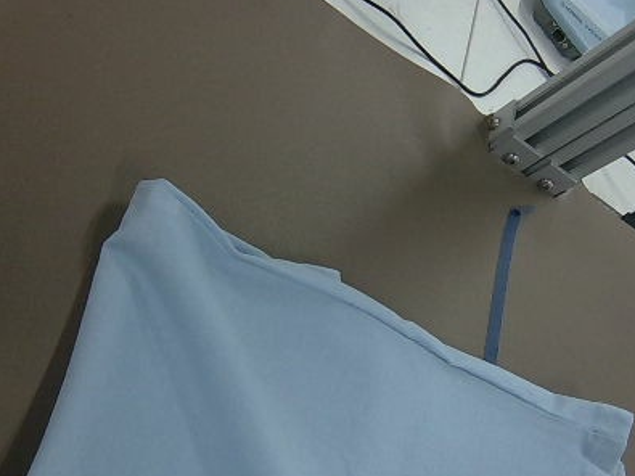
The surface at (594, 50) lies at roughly 431 mm from the camera.
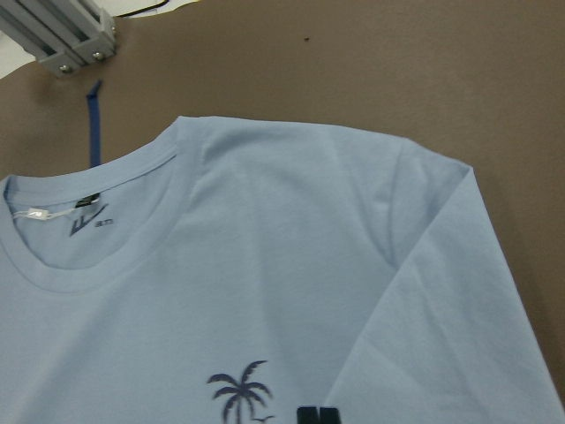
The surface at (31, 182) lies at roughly 336 mm from the camera.
